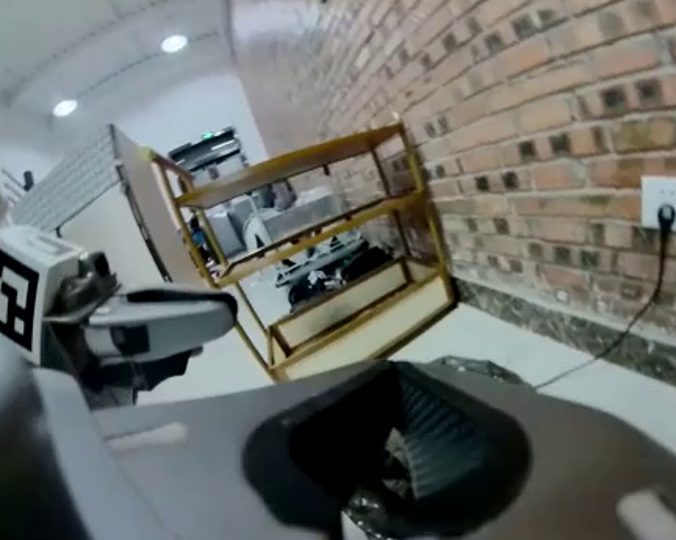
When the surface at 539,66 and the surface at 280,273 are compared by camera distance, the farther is the surface at 280,273.
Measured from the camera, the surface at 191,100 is 480.5 centimeters away.
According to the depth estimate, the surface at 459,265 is 76.5 centimeters from the camera.
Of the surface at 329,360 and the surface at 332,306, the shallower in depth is the surface at 329,360.
